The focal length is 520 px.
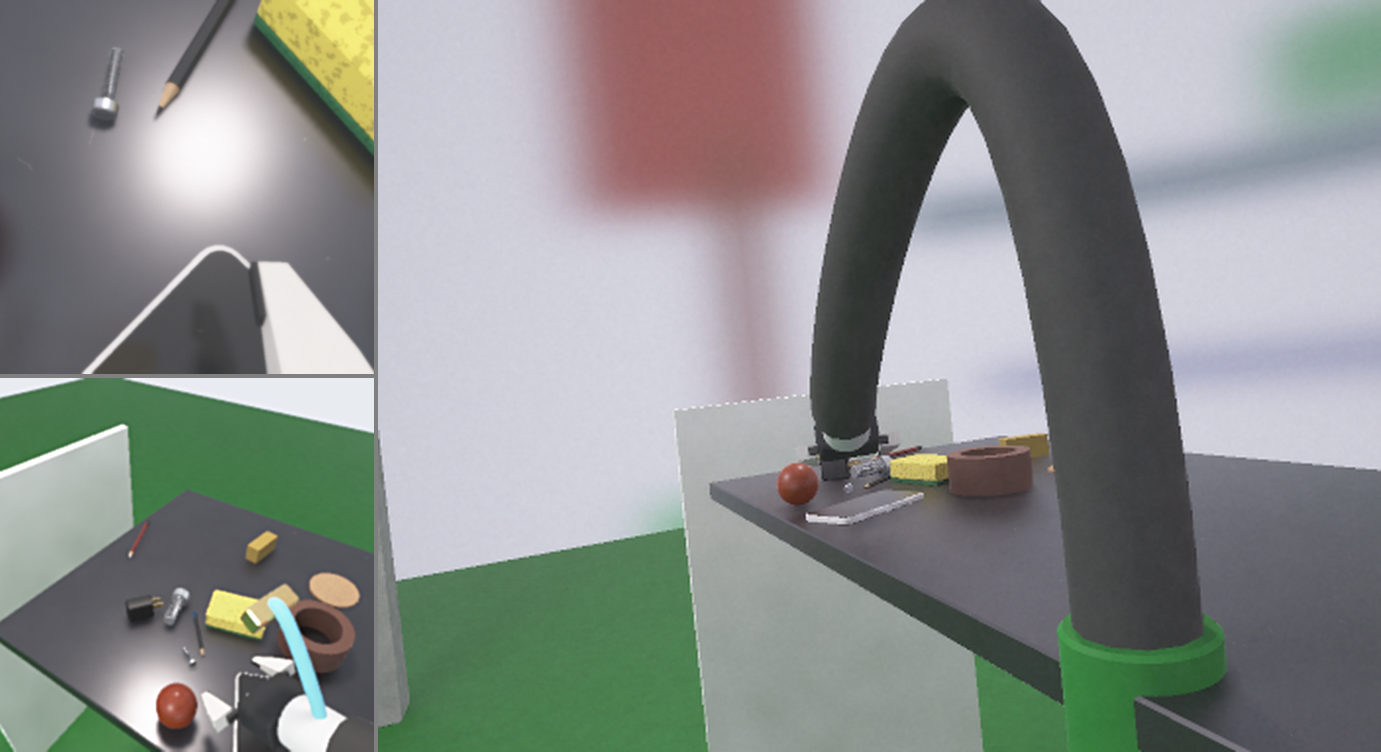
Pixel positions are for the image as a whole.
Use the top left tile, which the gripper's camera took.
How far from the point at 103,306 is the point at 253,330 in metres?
0.06

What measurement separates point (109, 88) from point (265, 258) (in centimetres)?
9.3

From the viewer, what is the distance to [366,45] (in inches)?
8.04

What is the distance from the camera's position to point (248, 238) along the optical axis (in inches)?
8.20

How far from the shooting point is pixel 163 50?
230 millimetres

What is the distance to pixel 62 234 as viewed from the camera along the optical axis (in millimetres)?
199

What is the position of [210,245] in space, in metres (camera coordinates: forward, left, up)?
(0.205, -0.009, -0.023)

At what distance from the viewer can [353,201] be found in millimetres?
219

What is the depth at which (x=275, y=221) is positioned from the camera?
0.21 m

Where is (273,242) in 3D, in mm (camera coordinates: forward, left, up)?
(209, -34, -22)

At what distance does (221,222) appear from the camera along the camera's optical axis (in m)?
0.21

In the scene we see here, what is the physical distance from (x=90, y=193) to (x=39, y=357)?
0.211 ft

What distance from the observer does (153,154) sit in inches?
8.43
